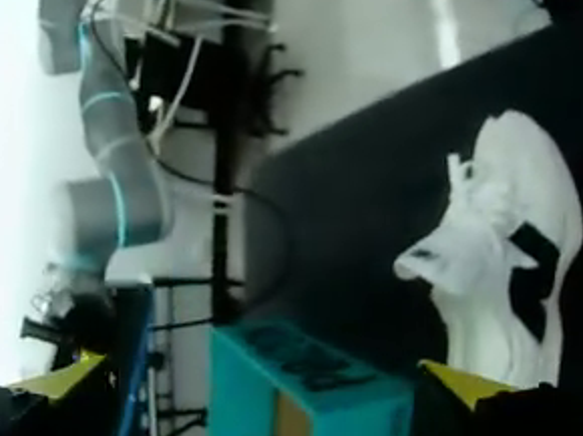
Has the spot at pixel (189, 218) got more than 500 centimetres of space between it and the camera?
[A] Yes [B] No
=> B
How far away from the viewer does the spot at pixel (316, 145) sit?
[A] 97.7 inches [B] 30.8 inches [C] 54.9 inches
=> B
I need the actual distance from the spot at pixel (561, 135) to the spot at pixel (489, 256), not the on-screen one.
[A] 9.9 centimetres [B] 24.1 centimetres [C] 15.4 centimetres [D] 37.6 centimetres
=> C
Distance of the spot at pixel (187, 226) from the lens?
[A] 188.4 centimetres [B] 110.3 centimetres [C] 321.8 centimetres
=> C
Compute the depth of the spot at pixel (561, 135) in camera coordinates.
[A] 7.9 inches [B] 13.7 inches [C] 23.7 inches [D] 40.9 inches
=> B
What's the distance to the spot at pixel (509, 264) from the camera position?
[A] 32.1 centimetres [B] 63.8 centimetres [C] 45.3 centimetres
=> A
